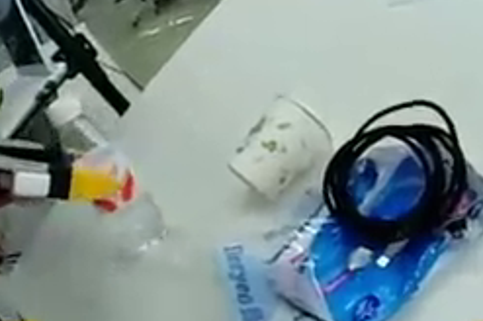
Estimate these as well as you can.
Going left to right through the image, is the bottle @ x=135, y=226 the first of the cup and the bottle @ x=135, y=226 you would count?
yes

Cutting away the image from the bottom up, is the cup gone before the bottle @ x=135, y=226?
no

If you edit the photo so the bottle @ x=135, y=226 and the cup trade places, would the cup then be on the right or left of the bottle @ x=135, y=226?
left

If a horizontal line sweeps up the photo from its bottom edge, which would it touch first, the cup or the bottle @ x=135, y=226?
the bottle

